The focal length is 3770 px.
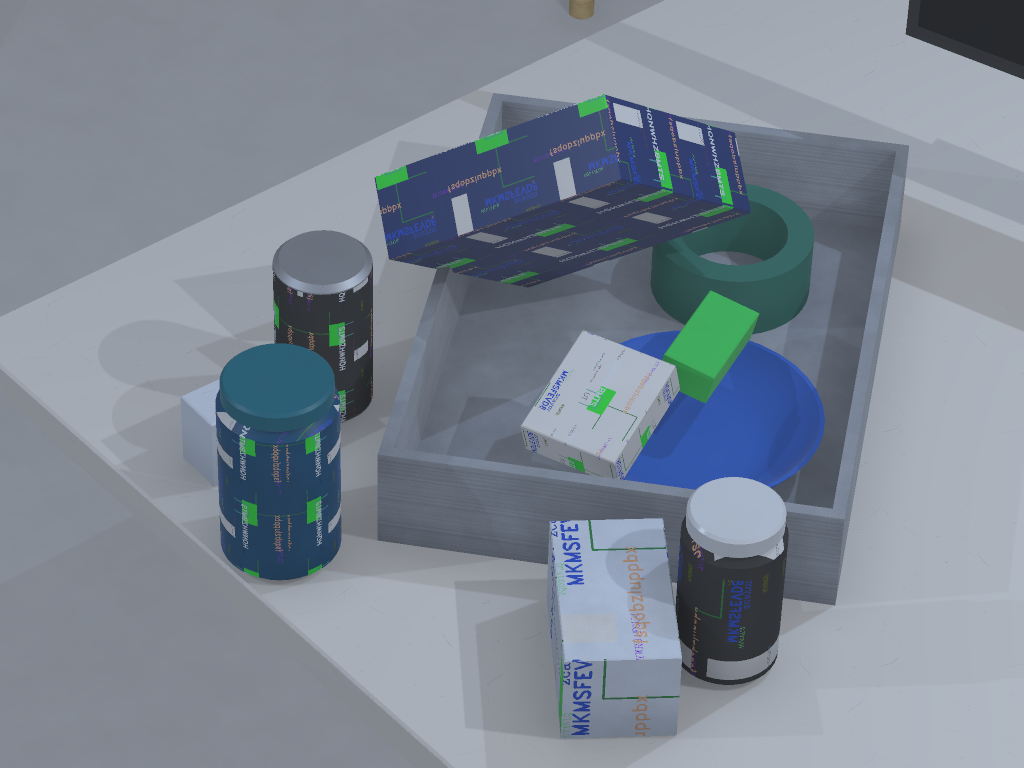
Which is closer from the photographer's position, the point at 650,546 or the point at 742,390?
the point at 650,546

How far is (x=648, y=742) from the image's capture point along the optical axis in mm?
2326

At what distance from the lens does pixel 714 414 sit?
255.2 centimetres

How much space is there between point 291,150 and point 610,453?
160.7 cm

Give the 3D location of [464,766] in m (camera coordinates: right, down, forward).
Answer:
(-0.029, 0.234, 2.307)

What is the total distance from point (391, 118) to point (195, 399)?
1582mm

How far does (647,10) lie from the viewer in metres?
2.925

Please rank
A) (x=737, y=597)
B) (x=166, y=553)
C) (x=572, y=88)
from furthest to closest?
(x=166, y=553), (x=572, y=88), (x=737, y=597)

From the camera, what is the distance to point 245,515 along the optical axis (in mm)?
2391

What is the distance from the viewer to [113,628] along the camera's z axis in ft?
11.252

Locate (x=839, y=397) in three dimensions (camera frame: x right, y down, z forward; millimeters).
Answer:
(223, 9, 2574)

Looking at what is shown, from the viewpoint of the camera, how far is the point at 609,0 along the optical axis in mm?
4207

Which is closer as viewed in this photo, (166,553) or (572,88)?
(572,88)

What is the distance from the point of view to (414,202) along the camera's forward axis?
2505 millimetres

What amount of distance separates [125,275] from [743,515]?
1.877ft

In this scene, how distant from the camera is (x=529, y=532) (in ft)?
7.973

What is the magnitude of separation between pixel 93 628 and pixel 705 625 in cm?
121.0
